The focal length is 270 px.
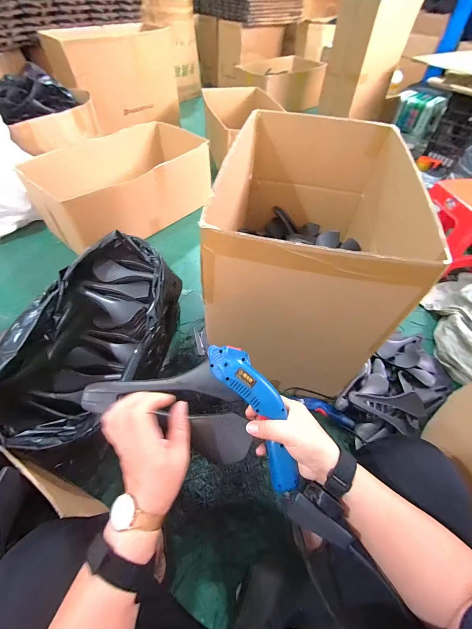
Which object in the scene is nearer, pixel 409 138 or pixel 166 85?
pixel 166 85

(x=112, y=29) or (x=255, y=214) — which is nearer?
(x=255, y=214)

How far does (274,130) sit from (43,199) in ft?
3.066

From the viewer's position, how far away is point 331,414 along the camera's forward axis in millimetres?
823

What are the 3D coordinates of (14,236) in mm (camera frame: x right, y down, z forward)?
(-1087, -385, 1313)

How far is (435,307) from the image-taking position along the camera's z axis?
110.8 cm

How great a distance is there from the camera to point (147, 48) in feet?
5.216

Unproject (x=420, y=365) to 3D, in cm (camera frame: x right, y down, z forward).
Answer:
(65.6, 18.0, 95.0)

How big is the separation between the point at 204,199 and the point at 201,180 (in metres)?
0.090

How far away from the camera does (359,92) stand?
6.207 ft

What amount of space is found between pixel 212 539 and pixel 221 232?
738 millimetres

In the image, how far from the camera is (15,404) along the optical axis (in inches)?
24.74

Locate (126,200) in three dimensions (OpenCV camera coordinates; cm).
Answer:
(-48.3, -50.2, 117.7)

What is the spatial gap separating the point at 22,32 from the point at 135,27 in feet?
2.145

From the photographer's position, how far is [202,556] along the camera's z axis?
0.652 meters

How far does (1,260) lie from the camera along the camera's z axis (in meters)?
1.225

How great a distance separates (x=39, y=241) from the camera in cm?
129.5

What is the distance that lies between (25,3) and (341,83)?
1955 mm

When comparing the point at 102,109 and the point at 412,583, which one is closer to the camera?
the point at 412,583

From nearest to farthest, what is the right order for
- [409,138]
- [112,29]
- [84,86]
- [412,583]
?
[412,583] → [84,86] → [112,29] → [409,138]

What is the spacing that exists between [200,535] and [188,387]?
539mm

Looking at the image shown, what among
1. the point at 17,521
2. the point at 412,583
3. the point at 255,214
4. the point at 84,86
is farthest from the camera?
the point at 84,86

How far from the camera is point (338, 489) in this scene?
315 mm
